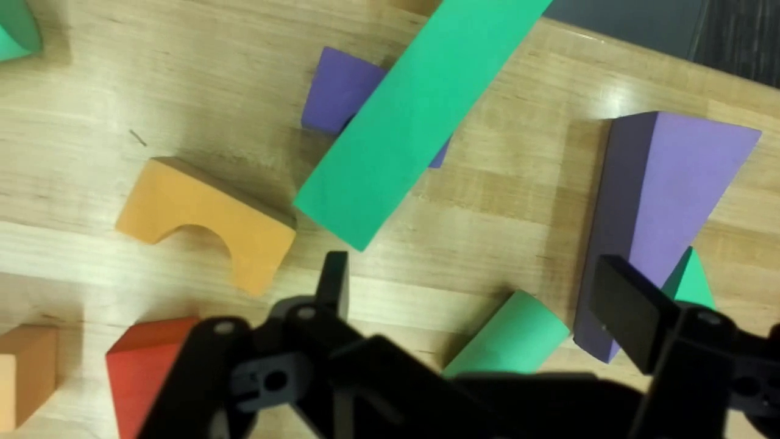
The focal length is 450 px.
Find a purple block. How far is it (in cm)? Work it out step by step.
Location: (341, 91)
Endpoints: (330, 134), (355, 58)
Size in the image = sqrt((355 - 330)^2 + (134 - 58)^2) = 80 px
Physical size ≈ 3.8 cm
Depth = focal length * physical size / size in the image = 450 * 3.8 / 80 = 21.4 cm
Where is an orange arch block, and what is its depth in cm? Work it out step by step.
Location: (208, 204)
Endpoints: (133, 187), (282, 260)
Size in the image = sqrt((282 - 133)^2 + (260 - 187)^2) = 166 px
Physical size ≈ 7.4 cm
Depth = focal length * physical size / size in the image = 450 * 7.4 / 166 = 20.1 cm
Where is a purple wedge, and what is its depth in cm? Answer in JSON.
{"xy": [677, 189], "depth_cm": 25.9}
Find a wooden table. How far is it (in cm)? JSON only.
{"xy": [506, 200], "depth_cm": 28.1}
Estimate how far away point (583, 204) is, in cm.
29.3
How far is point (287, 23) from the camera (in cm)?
24.2
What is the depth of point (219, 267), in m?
0.252
